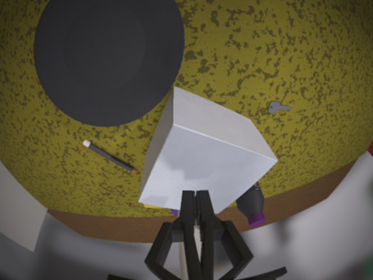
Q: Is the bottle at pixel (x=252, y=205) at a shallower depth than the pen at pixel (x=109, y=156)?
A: Yes
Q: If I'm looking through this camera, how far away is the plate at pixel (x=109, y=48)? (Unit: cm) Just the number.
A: 14.8
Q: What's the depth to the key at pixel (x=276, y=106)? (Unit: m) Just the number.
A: 0.217
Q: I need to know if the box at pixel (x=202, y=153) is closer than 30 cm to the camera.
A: Yes
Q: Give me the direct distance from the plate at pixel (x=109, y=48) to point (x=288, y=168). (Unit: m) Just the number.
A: 0.450
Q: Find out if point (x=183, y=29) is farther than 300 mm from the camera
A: No
